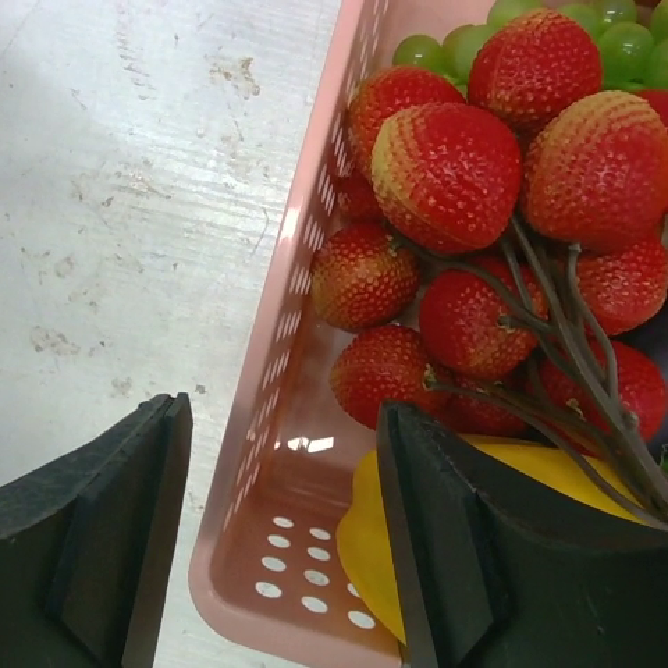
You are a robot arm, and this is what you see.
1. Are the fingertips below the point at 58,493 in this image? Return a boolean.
False.
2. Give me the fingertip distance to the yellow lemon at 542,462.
3 in in a straight line.
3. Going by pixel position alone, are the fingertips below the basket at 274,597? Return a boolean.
False.
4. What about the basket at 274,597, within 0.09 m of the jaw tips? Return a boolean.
True
